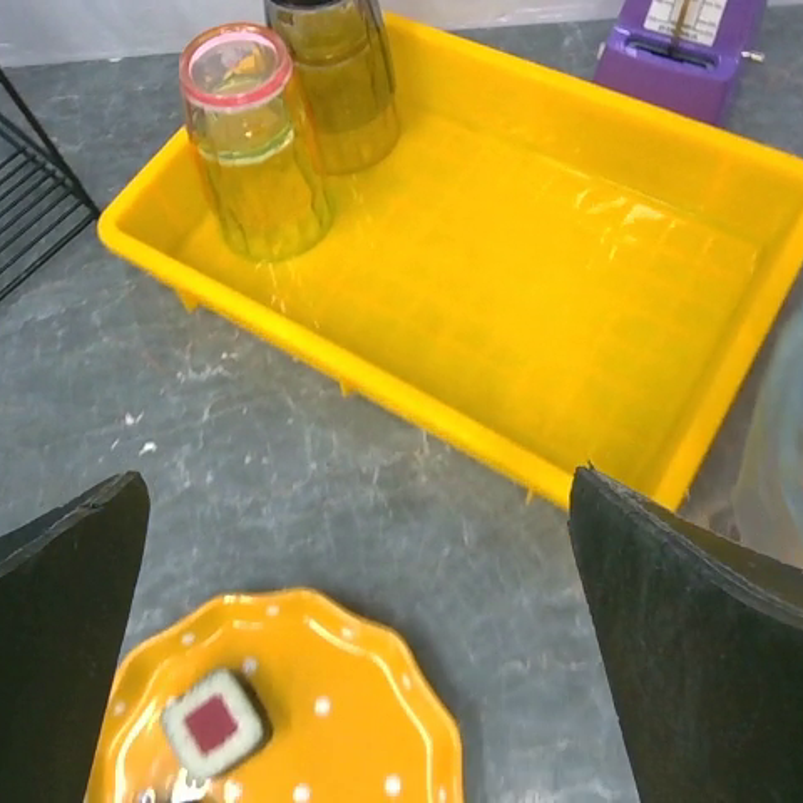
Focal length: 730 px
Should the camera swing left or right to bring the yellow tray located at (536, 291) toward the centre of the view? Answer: right
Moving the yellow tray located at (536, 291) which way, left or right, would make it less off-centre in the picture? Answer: left
